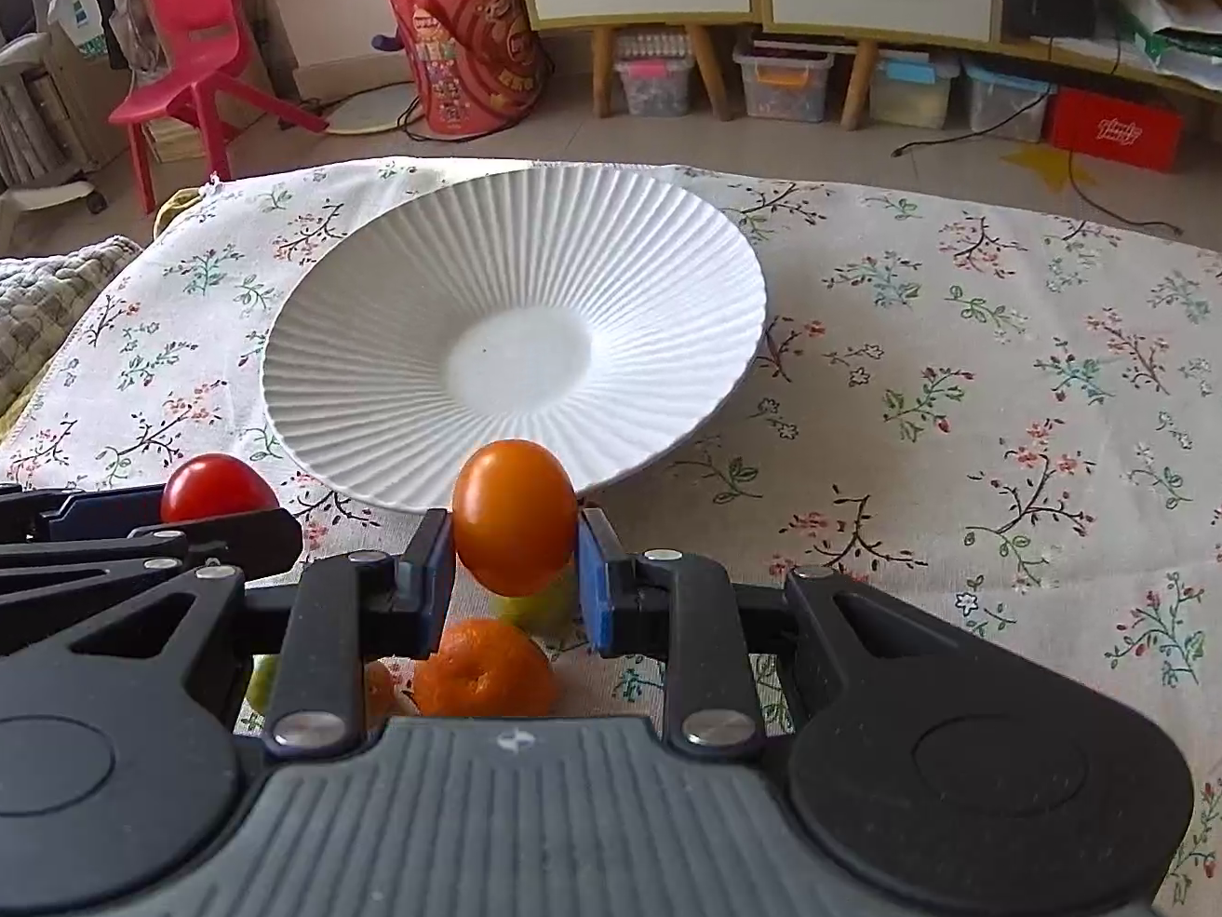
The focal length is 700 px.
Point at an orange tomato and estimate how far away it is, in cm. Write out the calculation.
Position in the image: (516, 512)
Endpoints: (514, 439), (514, 597)
Apparent span = 597 - 439 = 158 px
True span ≈ 3.3 cm
Depth = focal length * true span / apparent span = 700 * 3.3 / 158 = 14.6 cm
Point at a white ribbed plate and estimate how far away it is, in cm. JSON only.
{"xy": [583, 310], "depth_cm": 31.4}
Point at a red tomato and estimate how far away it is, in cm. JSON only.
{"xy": [205, 487], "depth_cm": 17.7}
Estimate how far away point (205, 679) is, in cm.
6.6
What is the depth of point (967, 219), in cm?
32.6
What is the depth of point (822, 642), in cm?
7.0
